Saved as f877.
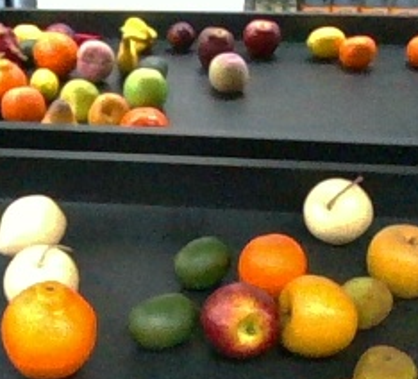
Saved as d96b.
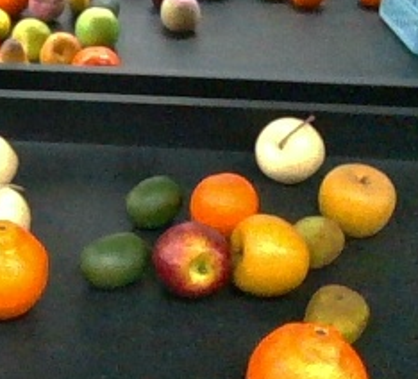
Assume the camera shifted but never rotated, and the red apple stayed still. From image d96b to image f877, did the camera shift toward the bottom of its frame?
no
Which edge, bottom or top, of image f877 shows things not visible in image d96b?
top
